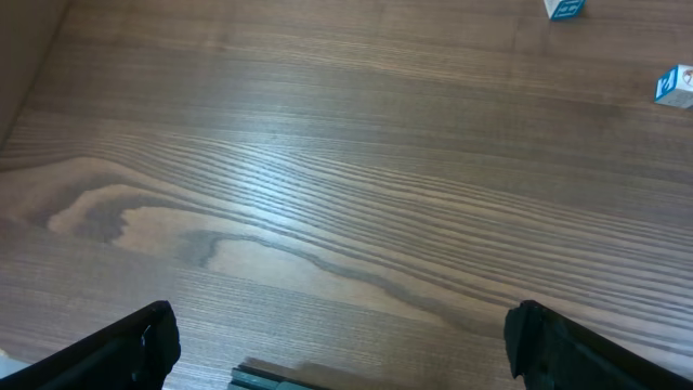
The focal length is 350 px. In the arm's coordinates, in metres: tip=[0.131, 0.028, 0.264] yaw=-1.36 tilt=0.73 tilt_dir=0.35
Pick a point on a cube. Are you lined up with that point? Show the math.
Cube: at (675, 85)
Going straight down, the gripper lands at: (378, 299)
Gap right in the image ≈ 0.300 m
Gap up in the image ≈ 0.211 m
Image right, in the arm's axes = (cos(yaw), sin(yaw)) = (cos(-1.36), sin(-1.36)) = (0.209, -0.978)
Image up, in the arm's axes = (-sin(yaw), cos(yaw)) = (0.978, 0.209)
Move = gap right × image right + gap up × image up = 0.300 × (0.209, -0.978) + 0.211 × (0.978, 0.209) = (0.269, -0.249) m
Goal = tip + move = (0.131, 0.028) + (0.269, -0.249) = (0.400, -0.221) m
Length of the move = √(0.269² + (-0.249)²) = 0.367 m
Lined up (within 0.02 m)? 0.367 ≥ 0.02, so no
